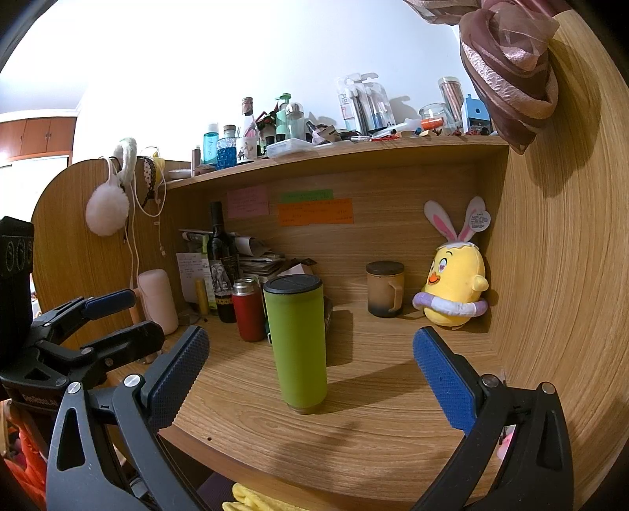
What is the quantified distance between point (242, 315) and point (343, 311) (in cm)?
25.8

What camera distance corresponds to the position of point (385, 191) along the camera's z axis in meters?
0.553

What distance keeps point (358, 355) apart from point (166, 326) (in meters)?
0.440

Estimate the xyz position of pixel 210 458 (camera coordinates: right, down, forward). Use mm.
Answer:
(-118, 234, 199)

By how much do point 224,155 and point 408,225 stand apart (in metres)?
0.462

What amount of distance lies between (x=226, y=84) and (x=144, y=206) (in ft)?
1.691

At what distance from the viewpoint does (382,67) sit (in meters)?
0.477

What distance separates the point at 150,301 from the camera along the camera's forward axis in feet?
1.528

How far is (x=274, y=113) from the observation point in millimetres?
532

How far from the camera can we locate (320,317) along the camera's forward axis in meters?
0.262

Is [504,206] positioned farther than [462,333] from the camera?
No

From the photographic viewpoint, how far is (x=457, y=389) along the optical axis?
6.5cm

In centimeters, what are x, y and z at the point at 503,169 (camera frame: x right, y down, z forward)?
(33.3, -15.9, 29.4)

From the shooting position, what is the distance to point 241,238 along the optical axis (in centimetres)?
58.9

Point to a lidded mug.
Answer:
(385, 289)

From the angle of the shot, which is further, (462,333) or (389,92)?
(389,92)

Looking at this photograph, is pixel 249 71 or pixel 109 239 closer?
pixel 109 239

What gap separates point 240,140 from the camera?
45.6 cm
